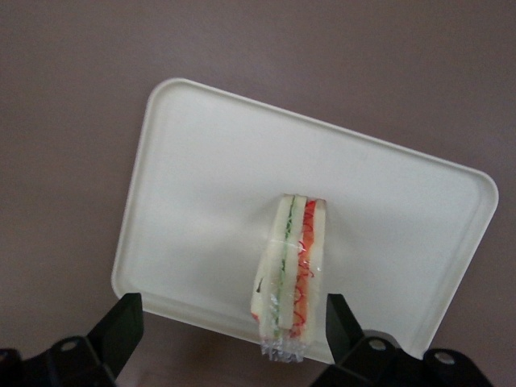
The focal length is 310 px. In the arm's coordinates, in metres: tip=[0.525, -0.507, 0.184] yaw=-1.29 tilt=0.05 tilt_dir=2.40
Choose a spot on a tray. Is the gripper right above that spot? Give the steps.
Tray: pixel (221, 153)
Where the gripper would land: (254, 214)
Error right in the image ≈ -0.034 m
Error up in the image ≈ 0.066 m
Image right, in the arm's axes = (cos(yaw), sin(yaw)) = (cos(-1.29), sin(-1.29)) = (0.277, -0.961)
Image up, in the arm's axes = (-sin(yaw), cos(yaw)) = (0.961, 0.277)
Move = error right × image right + error up × image up = -0.034 × (0.277, -0.961) + 0.066 × (0.961, 0.277) = (0.054, 0.051) m
Goal = tip + move = (0.525, -0.507) + (0.054, 0.051) = (0.579, -0.456) m
Length of the move = √(0.054² + 0.051²) = 0.074 m
Lined up (within 0.02 m)? 0.074 ≥ 0.02, so no
